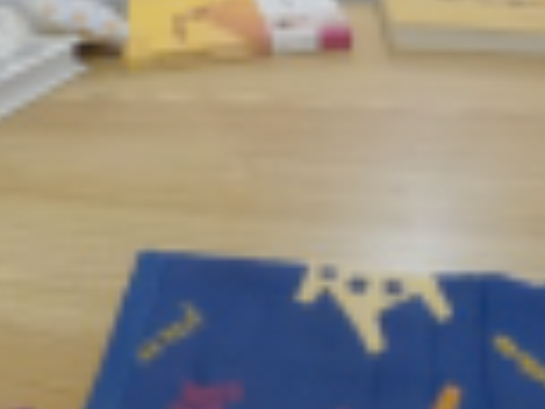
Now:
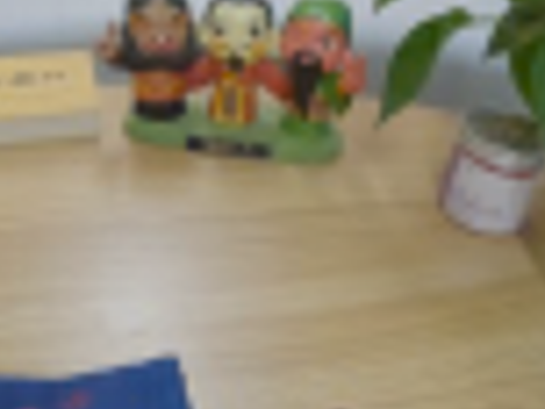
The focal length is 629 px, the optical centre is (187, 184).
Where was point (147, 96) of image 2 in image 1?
out of view
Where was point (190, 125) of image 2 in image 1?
out of view
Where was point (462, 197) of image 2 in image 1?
out of view
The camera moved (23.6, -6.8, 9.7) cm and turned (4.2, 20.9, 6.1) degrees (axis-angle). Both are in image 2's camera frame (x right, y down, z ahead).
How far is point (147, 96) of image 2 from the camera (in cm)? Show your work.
In image 1: out of view, so can't triangulate
Estimated depth ~ 50.3 cm
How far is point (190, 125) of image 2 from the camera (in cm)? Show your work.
In image 1: out of view, so can't triangulate
Estimated depth ~ 50.4 cm
